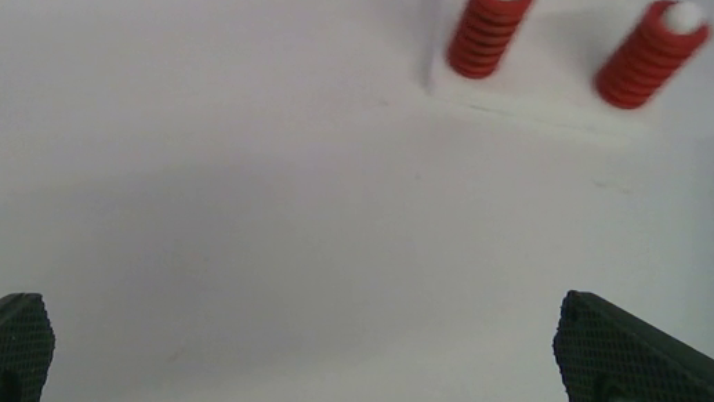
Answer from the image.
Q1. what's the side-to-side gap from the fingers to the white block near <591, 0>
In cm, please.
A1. 18 centimeters to the right

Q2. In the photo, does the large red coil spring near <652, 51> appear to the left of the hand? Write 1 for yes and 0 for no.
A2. 0

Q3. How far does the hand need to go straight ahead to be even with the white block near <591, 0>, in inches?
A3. 10 inches

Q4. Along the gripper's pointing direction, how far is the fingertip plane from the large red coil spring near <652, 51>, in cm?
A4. 17 centimeters

